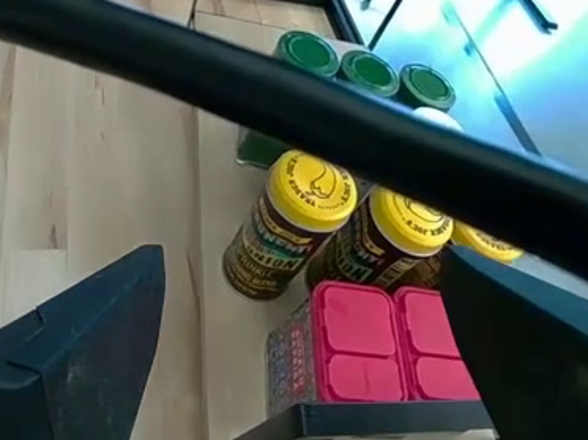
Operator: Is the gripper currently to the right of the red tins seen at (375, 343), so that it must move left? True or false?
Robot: false
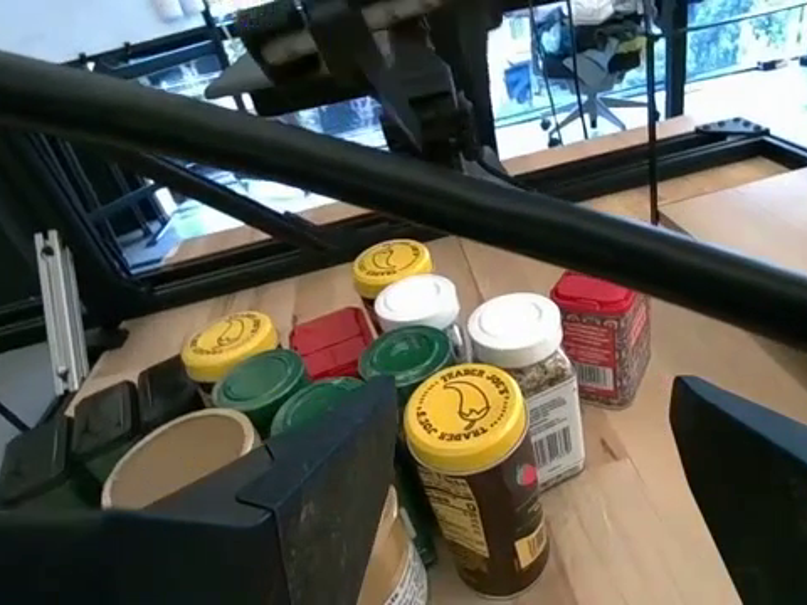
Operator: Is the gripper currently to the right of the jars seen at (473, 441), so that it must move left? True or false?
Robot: true
